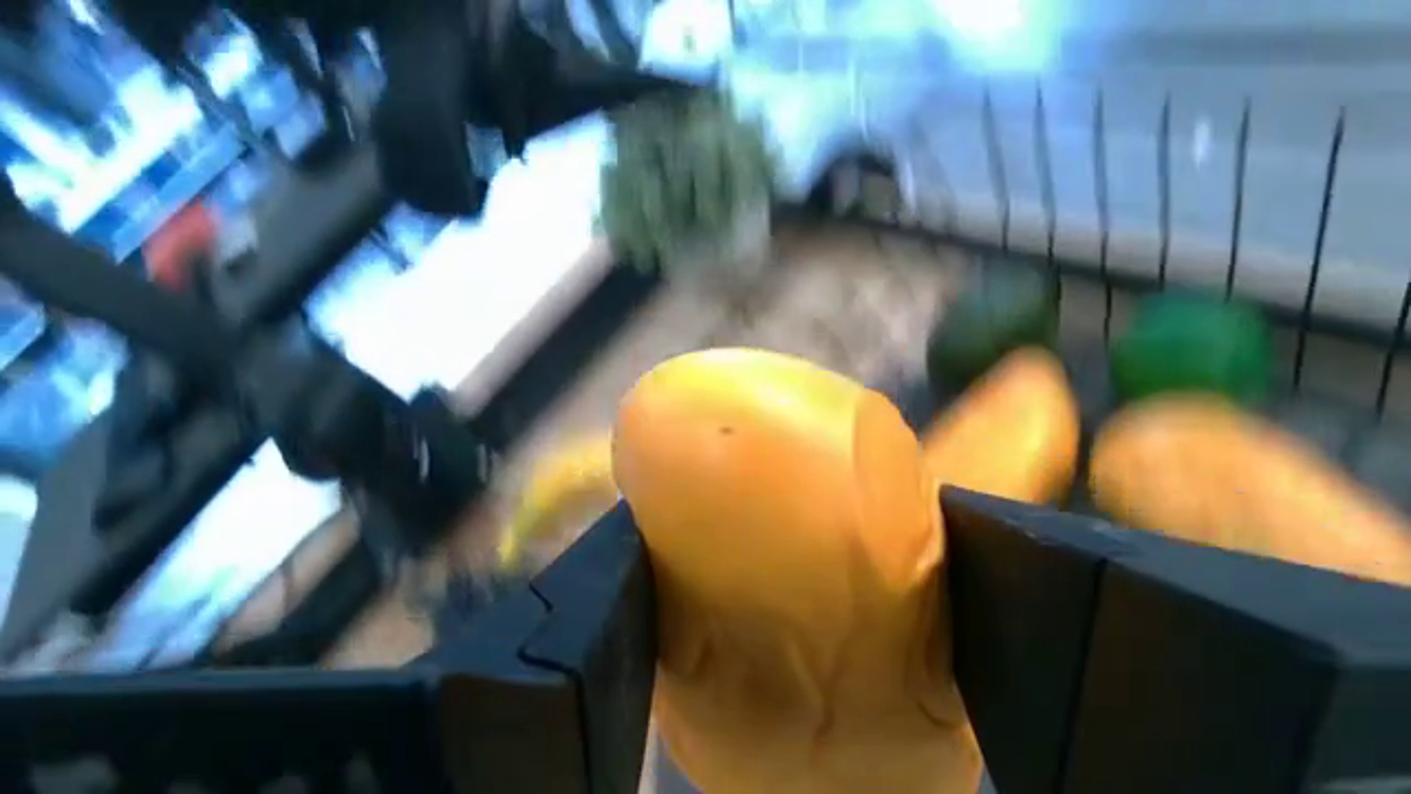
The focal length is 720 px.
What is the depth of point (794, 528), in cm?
7.8
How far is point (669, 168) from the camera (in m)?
0.495
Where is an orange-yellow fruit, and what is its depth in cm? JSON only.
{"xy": [772, 530], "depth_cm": 7.9}
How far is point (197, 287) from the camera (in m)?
0.495
